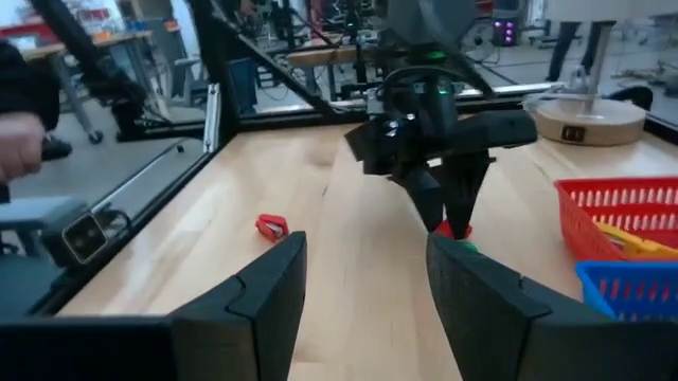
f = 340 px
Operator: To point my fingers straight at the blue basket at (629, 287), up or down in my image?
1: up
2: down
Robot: 2
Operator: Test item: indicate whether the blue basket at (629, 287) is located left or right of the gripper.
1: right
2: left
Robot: 1
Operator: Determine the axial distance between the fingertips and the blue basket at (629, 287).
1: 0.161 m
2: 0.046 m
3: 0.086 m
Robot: 3
